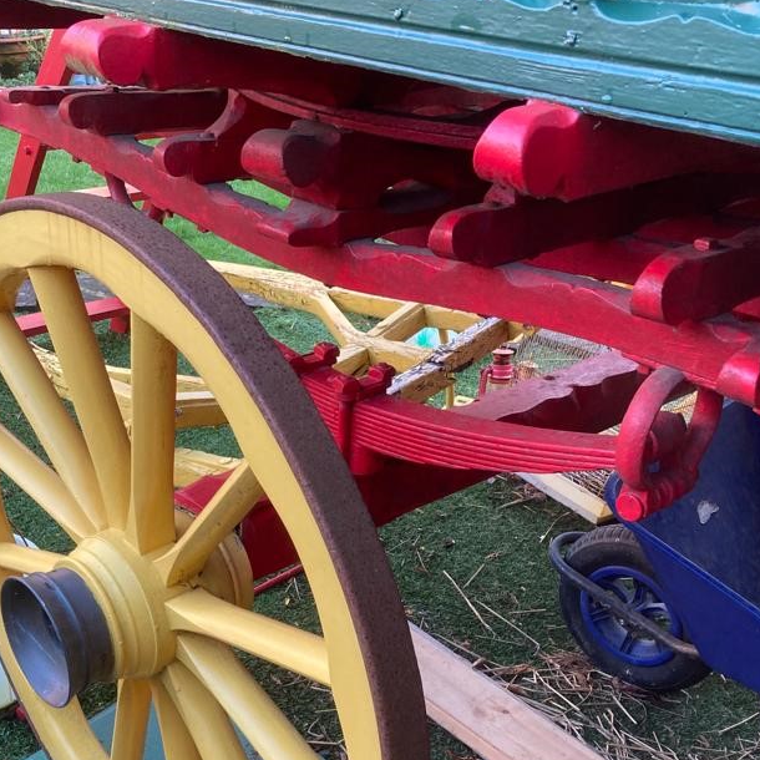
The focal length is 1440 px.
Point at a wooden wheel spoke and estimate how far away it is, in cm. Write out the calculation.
Pixel: (86, 384)
Edge pixels: (51, 267), (125, 522)
Size in pixels = sqrt((125 - 51)^2 + (522 - 267)^2) = 266 px
Real size ≈ 33.3 cm
Distance = focal length * real size / size in pixels = 1440 * 33.3 / 266 = 180.3 cm
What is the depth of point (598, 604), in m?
2.486
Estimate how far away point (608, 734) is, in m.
2.393
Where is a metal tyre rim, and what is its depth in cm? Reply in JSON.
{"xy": [188, 583], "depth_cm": 179.6}
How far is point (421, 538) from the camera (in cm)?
296.5
